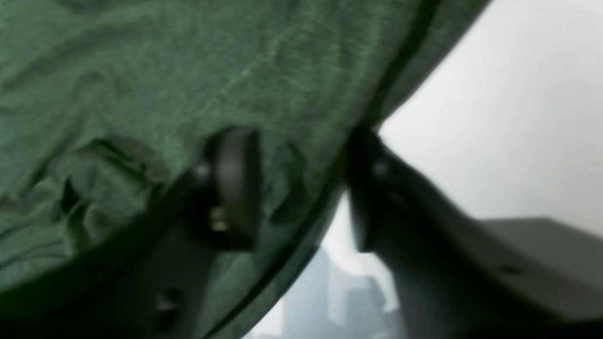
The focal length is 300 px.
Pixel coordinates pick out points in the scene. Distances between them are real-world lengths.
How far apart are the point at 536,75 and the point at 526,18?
21 millimetres

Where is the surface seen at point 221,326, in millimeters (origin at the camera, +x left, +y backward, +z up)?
(37, -142, -73)

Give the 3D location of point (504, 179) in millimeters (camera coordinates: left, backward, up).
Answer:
(-76, -106, -4)

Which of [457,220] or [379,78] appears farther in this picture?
[379,78]

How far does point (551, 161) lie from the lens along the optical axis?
0.327 feet

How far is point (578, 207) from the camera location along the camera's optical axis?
0.318 feet

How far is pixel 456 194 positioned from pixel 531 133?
0.033 metres

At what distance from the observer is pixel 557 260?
101mm

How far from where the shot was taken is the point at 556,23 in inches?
3.80

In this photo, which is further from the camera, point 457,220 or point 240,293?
point 240,293

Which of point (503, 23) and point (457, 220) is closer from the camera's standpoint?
point (457, 220)

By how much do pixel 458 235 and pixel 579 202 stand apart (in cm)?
7.3

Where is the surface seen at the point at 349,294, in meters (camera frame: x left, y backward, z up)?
(-0.022, -0.134, -0.056)

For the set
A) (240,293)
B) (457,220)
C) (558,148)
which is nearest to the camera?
(457,220)

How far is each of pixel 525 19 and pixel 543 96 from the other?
28 millimetres

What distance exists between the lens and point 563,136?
98 millimetres

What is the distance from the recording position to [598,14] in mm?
91

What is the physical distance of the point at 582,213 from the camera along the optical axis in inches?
3.80

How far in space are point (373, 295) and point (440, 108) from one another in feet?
0.275

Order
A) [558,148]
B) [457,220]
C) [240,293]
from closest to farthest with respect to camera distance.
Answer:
[457,220] < [558,148] < [240,293]

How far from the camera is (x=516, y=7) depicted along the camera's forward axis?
0.331 ft

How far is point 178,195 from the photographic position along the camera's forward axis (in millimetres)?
82

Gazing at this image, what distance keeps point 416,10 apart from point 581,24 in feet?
0.182
